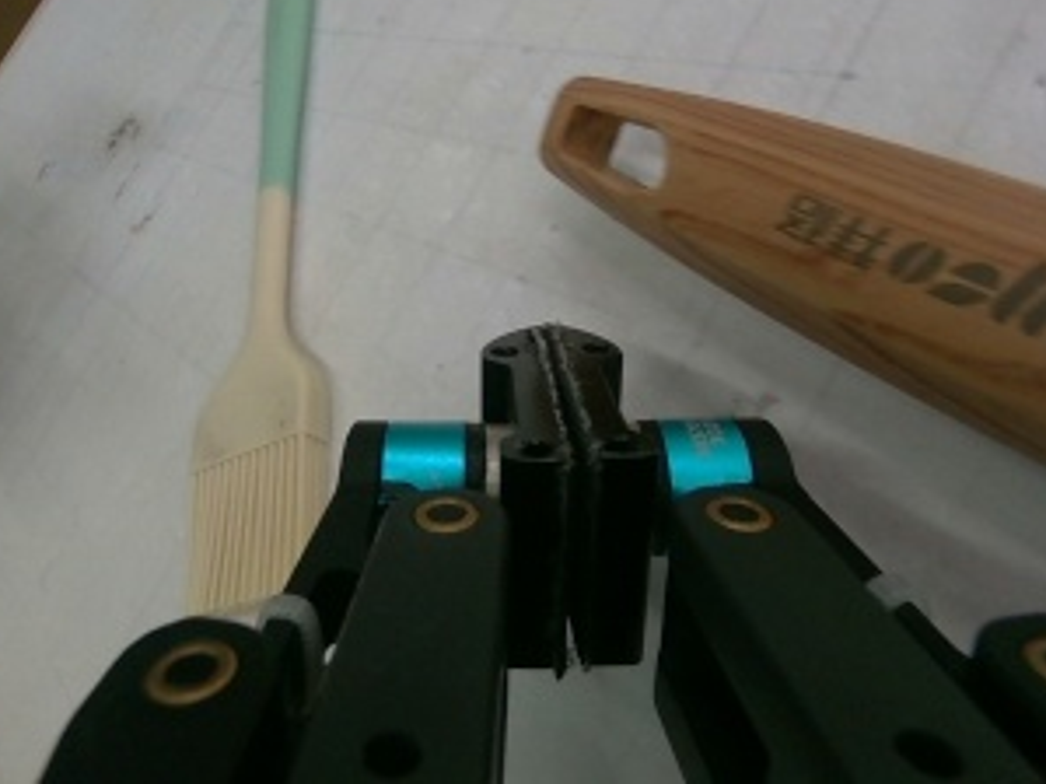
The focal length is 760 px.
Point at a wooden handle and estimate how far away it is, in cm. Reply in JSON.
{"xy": [1012, 299], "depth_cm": 7.3}
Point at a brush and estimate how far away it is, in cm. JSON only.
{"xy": [260, 449], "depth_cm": 14.3}
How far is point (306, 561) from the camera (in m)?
0.074
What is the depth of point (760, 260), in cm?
9.2
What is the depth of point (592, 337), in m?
0.104
